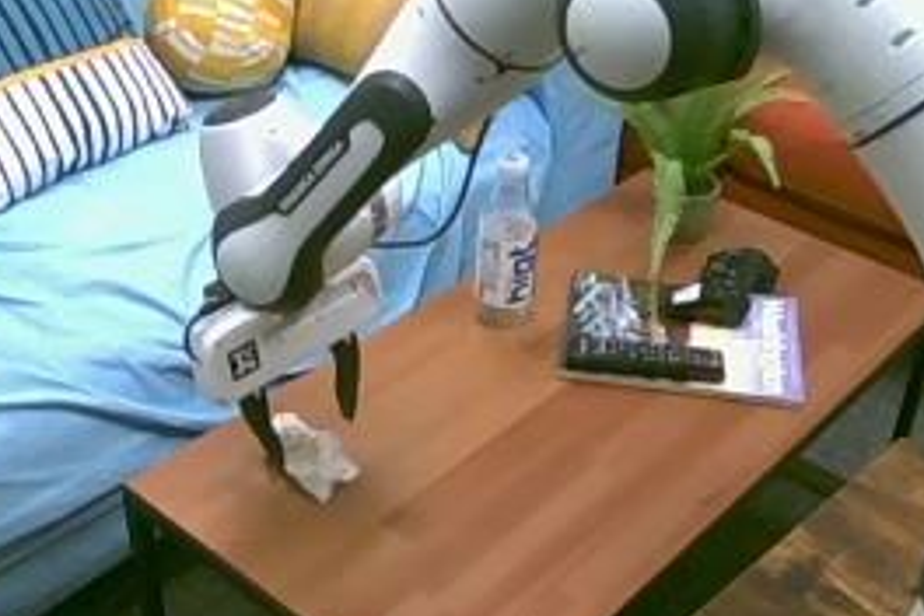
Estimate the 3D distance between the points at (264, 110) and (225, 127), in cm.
3.5
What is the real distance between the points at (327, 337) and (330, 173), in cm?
31.4
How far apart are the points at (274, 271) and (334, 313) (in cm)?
23.3
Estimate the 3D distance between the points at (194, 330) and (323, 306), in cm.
13.3
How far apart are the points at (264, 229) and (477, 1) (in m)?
0.247
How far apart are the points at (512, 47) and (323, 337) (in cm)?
43.4
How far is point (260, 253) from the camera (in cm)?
106.1
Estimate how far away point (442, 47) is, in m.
0.950
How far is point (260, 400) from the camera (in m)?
1.276
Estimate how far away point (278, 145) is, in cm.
114.5
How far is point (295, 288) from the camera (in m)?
1.071
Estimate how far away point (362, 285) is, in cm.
130.4
